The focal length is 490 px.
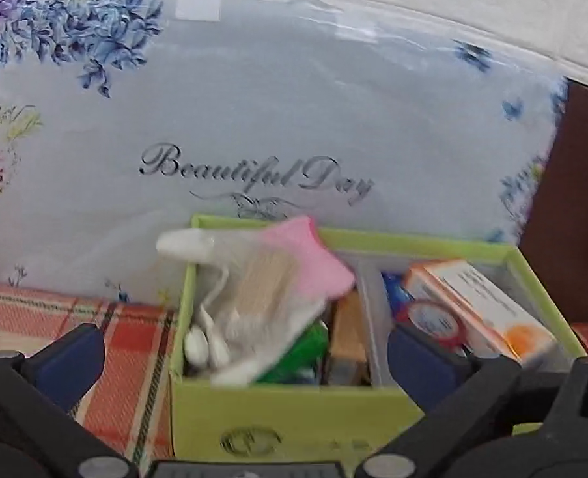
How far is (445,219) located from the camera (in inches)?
15.36

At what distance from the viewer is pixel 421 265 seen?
0.375 meters

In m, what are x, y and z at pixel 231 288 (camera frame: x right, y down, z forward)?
(-0.039, 0.031, 0.300)

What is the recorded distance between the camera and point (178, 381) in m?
0.232

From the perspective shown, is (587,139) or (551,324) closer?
(551,324)

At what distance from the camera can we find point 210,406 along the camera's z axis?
0.244 m

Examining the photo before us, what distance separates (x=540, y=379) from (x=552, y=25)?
14.11 inches

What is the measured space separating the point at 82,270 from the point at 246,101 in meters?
0.203

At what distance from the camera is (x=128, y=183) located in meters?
0.346

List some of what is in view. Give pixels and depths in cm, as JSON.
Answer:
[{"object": "green box", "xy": [297, 415], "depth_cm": 25.4}, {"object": "toothpick bag", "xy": [265, 288], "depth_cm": 29.9}, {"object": "pink cloth", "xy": [314, 255], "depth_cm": 34.7}]

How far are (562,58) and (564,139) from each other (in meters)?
0.070

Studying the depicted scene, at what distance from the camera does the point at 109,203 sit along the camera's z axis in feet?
1.160

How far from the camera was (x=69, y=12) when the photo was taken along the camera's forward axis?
0.905 ft

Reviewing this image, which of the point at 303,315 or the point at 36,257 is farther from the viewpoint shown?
the point at 36,257

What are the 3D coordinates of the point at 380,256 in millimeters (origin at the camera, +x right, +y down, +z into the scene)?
(71, 14, 393)

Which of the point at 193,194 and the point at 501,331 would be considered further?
the point at 193,194

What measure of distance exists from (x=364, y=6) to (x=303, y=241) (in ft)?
0.583

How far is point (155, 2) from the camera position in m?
0.283
